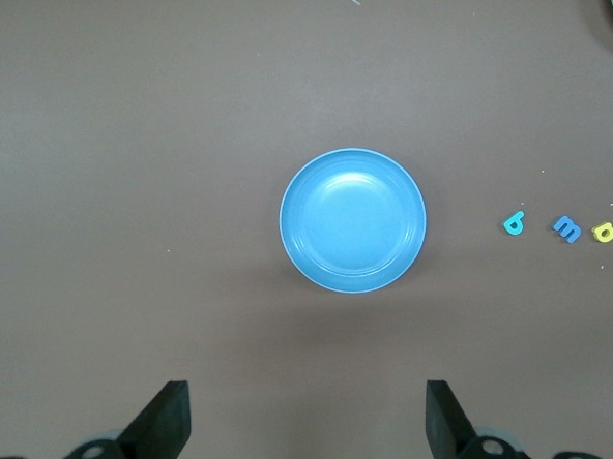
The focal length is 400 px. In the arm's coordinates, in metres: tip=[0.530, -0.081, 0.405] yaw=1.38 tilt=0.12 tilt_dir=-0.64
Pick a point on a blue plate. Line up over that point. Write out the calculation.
Blue plate: at (353, 210)
Where the gripper would land: (342, 226)
Offset right in the image ~ 0.017 m
Offset up in the image ~ 0.023 m
Image right, in the arm's axes = (cos(yaw), sin(yaw)) = (cos(1.38), sin(1.38)) = (0.190, 0.982)
Image up, in the arm's axes = (-sin(yaw), cos(yaw)) = (-0.982, 0.190)
Move = offset right * image right + offset up * image up = 0.017 * (0.190, 0.982) + 0.023 * (-0.982, 0.190) = (-0.019, 0.021) m
Goal = tip + move = (0.530, -0.081) + (-0.019, 0.021) = (0.511, -0.060) m
Length of the move = sqrt((-0.019)**2 + 0.021**2) = 0.028 m
Lined up already (within 0.02 m)? 0.028 >= 0.02, so no
